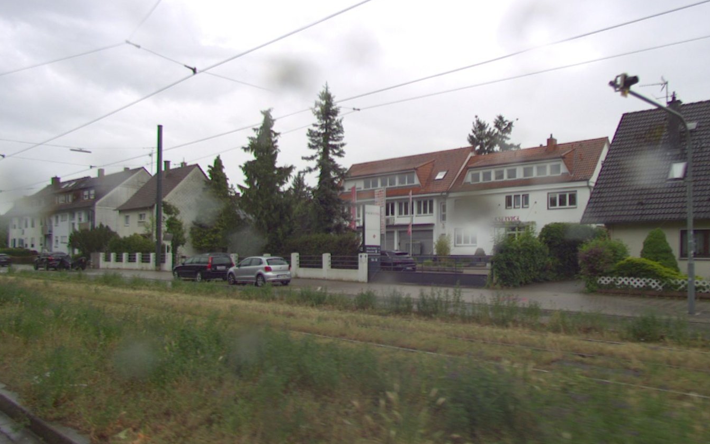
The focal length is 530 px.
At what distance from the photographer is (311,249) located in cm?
3114

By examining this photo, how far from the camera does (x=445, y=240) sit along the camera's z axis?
2149 inches

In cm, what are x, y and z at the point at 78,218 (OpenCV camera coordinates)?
(-3461, -35, 6836)

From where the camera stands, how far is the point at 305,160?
33.1m

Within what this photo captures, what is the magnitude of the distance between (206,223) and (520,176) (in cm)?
3230

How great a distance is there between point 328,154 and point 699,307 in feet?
73.3

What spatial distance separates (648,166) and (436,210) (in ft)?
103

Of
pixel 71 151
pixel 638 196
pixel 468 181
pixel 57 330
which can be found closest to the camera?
pixel 57 330

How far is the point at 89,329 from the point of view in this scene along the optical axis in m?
8.99

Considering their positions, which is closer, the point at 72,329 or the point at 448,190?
the point at 72,329

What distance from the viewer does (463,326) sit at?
10783 millimetres

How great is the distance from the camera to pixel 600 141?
4731 centimetres

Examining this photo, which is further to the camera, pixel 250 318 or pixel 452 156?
pixel 452 156

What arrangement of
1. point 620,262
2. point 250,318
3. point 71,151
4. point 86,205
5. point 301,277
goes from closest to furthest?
1. point 250,318
2. point 620,262
3. point 301,277
4. point 71,151
5. point 86,205

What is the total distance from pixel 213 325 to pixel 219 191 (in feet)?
158

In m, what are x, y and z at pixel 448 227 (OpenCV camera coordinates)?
(9.61, 0.49, 53.63)

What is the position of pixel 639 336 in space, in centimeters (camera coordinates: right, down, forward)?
(507, 197, 908)

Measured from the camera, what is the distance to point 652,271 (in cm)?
1752

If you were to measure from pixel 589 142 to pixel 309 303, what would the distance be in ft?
136

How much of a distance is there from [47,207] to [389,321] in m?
79.0

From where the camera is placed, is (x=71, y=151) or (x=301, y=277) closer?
(x=301, y=277)

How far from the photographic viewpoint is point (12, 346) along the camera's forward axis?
23.4ft

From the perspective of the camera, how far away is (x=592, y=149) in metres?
47.1
